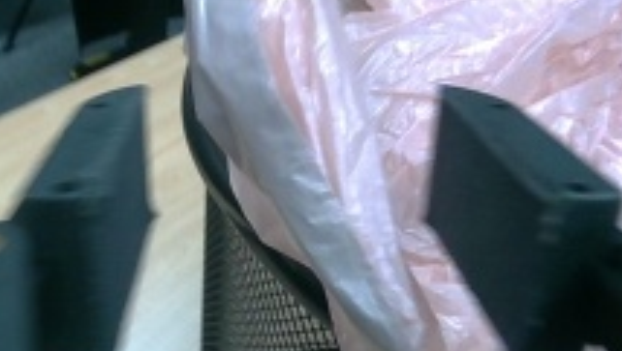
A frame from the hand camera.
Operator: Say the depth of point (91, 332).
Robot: 8.3 cm
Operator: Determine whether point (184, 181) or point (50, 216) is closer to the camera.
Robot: point (50, 216)
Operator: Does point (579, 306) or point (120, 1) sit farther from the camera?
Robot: point (120, 1)
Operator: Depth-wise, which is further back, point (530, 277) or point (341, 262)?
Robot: point (341, 262)
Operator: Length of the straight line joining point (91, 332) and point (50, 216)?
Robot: 1.8 cm
